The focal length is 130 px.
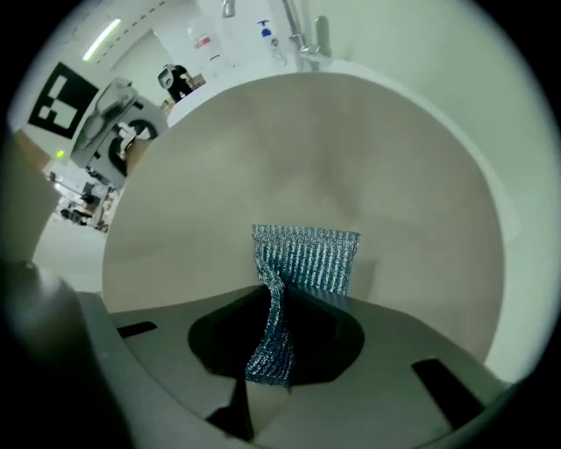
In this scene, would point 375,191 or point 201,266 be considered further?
point 201,266

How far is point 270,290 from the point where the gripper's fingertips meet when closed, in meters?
0.01

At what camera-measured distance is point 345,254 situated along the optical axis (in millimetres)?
104

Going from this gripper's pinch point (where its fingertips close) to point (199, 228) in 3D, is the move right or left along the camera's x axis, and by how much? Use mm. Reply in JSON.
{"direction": "left", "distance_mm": 78}

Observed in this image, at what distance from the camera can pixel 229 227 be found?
125 millimetres

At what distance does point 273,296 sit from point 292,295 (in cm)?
1.8

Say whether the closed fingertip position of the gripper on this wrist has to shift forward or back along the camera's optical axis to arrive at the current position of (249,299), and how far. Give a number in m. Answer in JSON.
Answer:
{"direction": "back", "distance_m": 0.031}

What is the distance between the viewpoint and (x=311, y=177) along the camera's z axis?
0.11m

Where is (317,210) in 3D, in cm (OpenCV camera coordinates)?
(3.3, -0.9, 11.1)

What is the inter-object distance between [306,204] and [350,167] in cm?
5.2

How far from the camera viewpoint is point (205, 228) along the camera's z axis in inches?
5.03

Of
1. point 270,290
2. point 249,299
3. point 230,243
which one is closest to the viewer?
point 249,299

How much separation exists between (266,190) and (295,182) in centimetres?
2.7

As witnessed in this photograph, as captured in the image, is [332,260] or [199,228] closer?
[332,260]

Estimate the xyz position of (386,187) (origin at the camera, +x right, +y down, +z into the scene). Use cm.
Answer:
(9.8, -3.0, 10.1)

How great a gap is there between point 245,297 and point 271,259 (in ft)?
0.14

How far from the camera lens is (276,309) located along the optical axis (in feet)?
0.30

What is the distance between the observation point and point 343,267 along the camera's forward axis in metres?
0.10

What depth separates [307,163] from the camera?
0.370 ft

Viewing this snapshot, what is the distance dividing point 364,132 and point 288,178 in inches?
3.42

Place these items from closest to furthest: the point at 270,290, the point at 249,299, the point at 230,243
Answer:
the point at 249,299
the point at 270,290
the point at 230,243

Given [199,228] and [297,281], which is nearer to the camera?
[297,281]

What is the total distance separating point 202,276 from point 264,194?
111 millimetres

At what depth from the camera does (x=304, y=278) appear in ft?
0.34

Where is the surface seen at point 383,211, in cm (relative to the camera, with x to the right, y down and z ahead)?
(9.4, -0.7, 10.1)

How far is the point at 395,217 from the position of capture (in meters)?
0.10

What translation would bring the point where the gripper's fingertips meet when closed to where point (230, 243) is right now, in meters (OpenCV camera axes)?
(-0.040, -0.030, 0.017)
